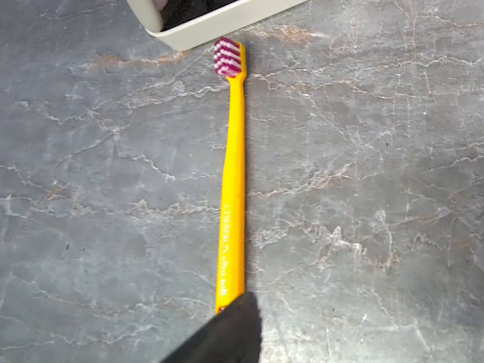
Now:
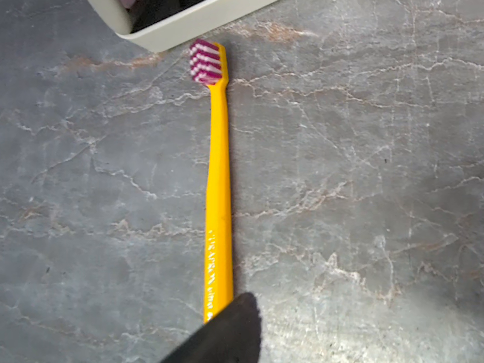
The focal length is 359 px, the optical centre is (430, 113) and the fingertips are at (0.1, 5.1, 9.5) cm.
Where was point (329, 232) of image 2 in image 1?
[335, 208]
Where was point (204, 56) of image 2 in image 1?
[227, 52]
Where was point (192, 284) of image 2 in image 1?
[205, 256]
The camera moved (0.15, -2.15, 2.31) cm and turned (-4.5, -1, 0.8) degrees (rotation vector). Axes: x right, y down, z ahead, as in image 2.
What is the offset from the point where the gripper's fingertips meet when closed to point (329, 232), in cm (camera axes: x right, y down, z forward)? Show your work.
Match in image 1: (335, 208)
Lens distortion: small
Corrected for the turn = (335, 208) rotated by (4.5, 1, -0.8) degrees = (344, 179)
Disparity in y = 179 - 232 = -53 px
Pixels from centre = 179 - 113 = 66 px
Depth = (focal length * move down - pixels from centre * move ahead) / disparity = (359 * (-2.15) - 66 * 2.31) / (-53) = (-771.85 - 152.46) / (-53) = -924.31 / (-53) = 17.4 cm
Right of the camera ≈ -4.9 cm
Down from the camera ≈ 5.4 cm
Offset = (right, down, depth) - fingertips = (-4.9, 5.4, 17.4) - (0.1, 5.1, 9.5) = (-5.0, 0.3, 7.9) cm
Between the fingers? no
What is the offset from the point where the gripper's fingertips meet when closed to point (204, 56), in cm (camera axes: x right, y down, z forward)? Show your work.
Match in image 1: (227, 52)
Lens distortion: small
Corrected for the turn = (227, 52) rotated by (4.5, 1, -0.8) degrees = (231, 26)
Disparity in y = 26 - 56 = -30 px
Pixels from centre = 26 - 113 = -87 px
Depth = (focal length * move down - pixels from centre * move ahead) / disparity = (359 * (-2.15) - (-87) * 2.31) / (-30) = (-771.85 - (-200.97)) / (-30) = -570.88 / (-30) = 19.0 cm
Right of the camera ≈ -12.0 cm
Down from the camera ≈ -2.8 cm
Offset = (right, down, depth) - fingertips = (-12.0, -2.8, 19.0) - (0.1, 5.1, 9.5) = (-12.1, -7.9, 9.5) cm
Between the fingers? no
